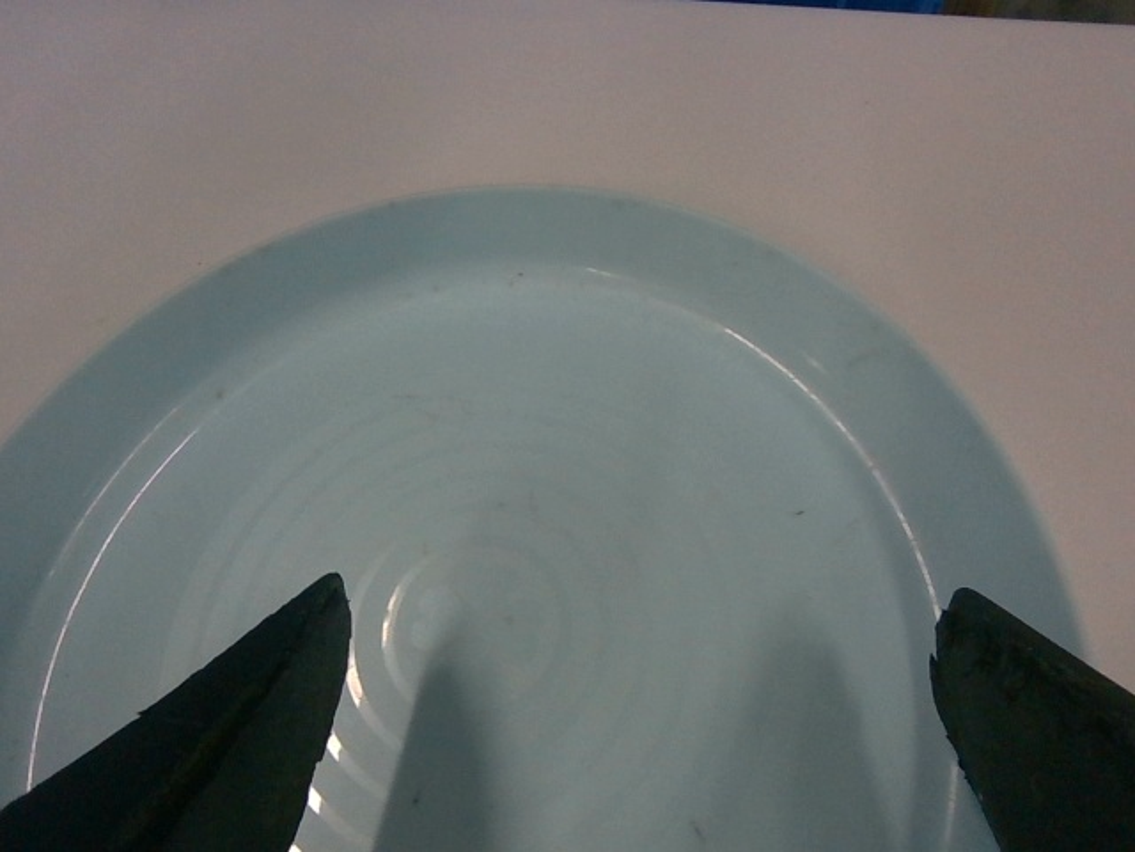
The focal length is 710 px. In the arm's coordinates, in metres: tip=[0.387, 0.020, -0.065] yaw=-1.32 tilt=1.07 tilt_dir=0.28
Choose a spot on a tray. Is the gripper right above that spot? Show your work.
Tray: pixel (534, 407)
Spot straight below the gripper: (639, 647)
Gap right in the picture ≈ -0.021 m
Gap up in the picture ≈ 0.049 m
Picture right, in the arm's axes = (cos(yaw), sin(yaw)) = (cos(-1.32), sin(-1.32)) = (0.248, -0.969)
Picture up, in the arm's axes = (-sin(yaw), cos(yaw)) = (0.969, 0.248)
Move = gap right × picture right + gap up × picture up = -0.021 × (0.248, -0.969) + 0.049 × (0.969, 0.248) = (0.042, 0.033) m
Goal = tip + move = (0.387, 0.020) + (0.042, 0.033) = (0.429, 0.053) m
Distance to move = √(0.042² + 0.033²) = 0.053 m
Lined up (within 0.02 m)? 0.053 ≥ 0.02, so no
